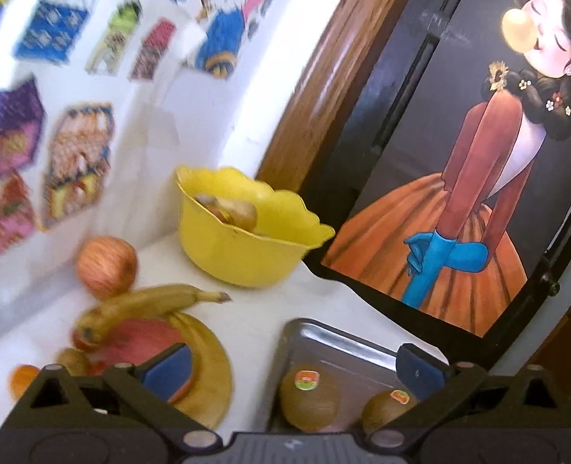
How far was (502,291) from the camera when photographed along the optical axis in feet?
2.557

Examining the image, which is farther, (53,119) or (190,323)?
(190,323)

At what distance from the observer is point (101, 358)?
19.4 cm

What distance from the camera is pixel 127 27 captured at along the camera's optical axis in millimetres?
195

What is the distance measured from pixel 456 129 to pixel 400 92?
159mm

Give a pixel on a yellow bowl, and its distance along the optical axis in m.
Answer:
(245,254), 0.356 m

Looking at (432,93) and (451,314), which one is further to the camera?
(451,314)

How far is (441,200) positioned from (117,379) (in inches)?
30.60

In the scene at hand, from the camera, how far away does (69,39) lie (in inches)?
5.92

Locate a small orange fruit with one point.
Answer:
[23, 379]

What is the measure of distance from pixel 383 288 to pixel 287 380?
23.94 inches

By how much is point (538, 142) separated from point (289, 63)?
67.3 cm

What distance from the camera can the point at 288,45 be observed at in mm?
461

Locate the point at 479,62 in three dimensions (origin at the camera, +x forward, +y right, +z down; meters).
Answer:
(0.586, 0.455, -0.425)

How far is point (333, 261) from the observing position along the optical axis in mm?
802

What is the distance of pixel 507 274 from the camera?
75.9 centimetres

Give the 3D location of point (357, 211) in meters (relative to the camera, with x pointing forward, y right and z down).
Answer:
(0.748, 0.170, -0.050)

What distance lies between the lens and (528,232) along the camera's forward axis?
71.2 centimetres

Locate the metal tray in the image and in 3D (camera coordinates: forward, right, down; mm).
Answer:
(335,345), at (378, 63, 140)

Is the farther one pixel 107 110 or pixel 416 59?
pixel 416 59
